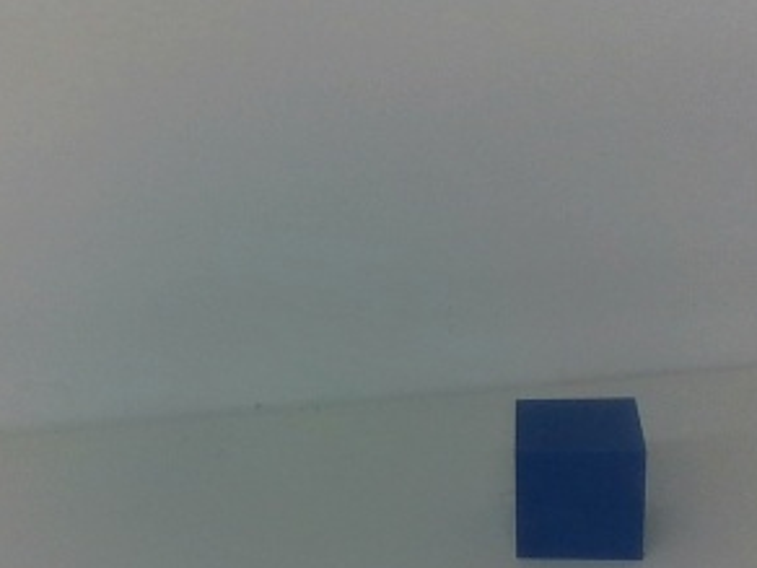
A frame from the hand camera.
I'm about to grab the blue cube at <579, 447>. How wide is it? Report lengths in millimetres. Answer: Just about 49 millimetres.
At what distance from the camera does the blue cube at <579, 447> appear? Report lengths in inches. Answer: The camera is 18.4 inches from the blue cube at <579, 447>.
